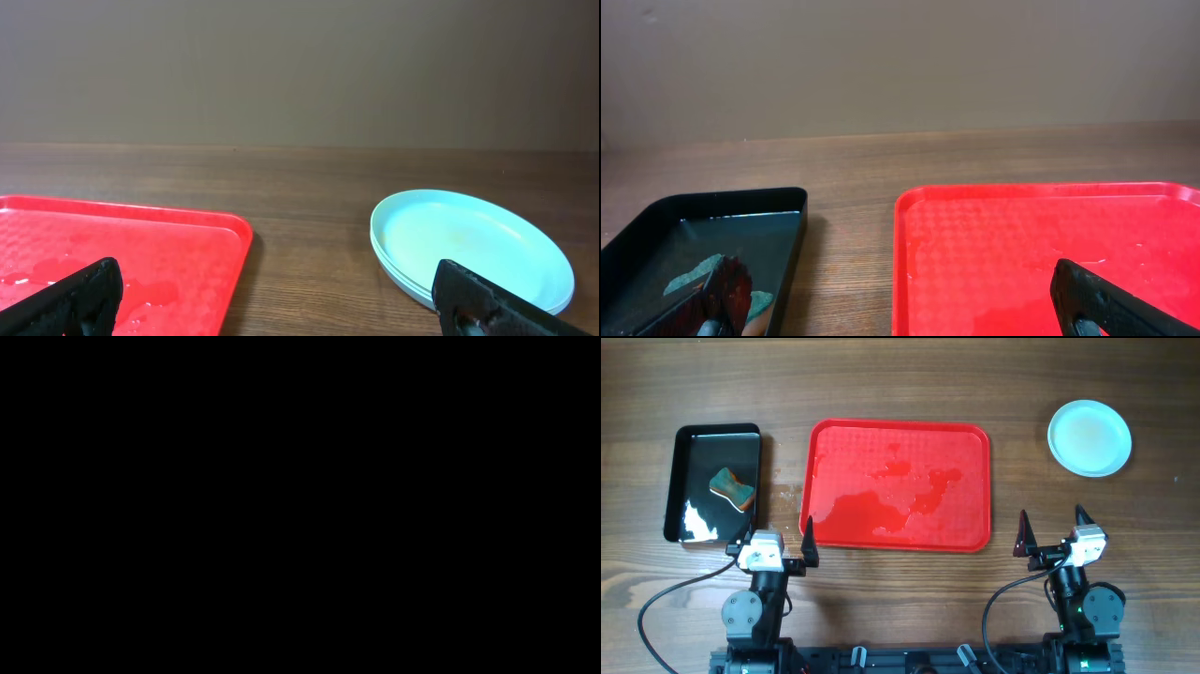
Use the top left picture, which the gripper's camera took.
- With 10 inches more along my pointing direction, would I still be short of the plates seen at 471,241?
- no
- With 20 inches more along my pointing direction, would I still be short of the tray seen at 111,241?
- no
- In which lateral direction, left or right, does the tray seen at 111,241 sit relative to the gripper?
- left
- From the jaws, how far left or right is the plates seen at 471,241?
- right by 21.4 centimeters
